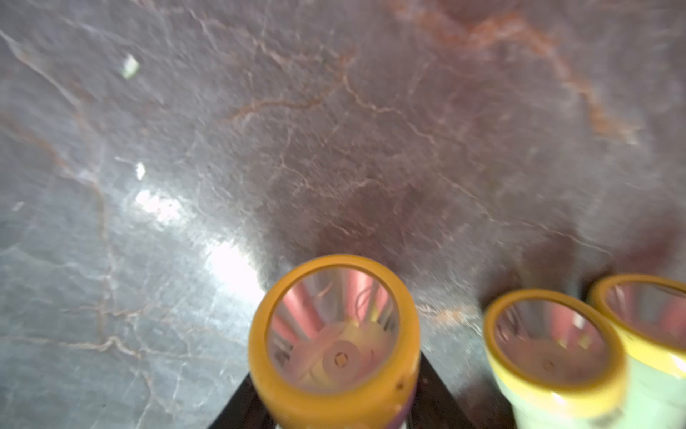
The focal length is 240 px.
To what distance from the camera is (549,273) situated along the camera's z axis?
0.393ft

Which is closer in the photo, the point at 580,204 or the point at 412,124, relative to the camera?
the point at 412,124

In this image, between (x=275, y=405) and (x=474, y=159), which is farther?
(x=474, y=159)

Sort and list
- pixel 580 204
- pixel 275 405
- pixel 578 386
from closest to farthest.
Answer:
pixel 275 405 < pixel 578 386 < pixel 580 204

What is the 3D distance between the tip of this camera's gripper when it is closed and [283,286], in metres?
0.036

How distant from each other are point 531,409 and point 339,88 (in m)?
0.133

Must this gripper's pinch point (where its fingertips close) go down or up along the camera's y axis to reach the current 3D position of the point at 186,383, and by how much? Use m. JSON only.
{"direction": "down", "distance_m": 0.024}

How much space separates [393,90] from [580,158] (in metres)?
0.086

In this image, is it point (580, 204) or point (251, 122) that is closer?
point (251, 122)

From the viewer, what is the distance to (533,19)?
3.17 inches

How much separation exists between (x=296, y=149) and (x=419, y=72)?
0.049m

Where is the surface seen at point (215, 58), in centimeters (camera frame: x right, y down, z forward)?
(-3.7, -4.4, 7.3)

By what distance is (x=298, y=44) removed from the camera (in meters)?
0.074

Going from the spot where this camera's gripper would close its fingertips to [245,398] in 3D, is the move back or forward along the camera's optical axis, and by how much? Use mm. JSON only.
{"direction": "back", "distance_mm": 31}

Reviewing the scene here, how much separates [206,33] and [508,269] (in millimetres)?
148

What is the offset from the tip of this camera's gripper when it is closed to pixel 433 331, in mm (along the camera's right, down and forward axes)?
(48, 6, 27)

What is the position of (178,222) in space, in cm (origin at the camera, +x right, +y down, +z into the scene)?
(-5.9, 0.3, 8.7)

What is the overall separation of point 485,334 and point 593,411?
3.6 cm

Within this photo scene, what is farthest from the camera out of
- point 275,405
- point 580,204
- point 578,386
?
point 580,204

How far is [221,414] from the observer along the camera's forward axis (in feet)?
0.198

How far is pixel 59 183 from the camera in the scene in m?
0.078

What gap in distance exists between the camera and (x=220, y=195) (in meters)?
0.086

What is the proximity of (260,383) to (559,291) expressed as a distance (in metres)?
0.148

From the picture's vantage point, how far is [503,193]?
10.1 cm

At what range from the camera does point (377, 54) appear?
0.078 m

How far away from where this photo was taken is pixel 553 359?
9.0cm

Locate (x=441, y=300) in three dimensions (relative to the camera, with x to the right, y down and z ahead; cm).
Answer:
(4.9, 3.9, 11.6)
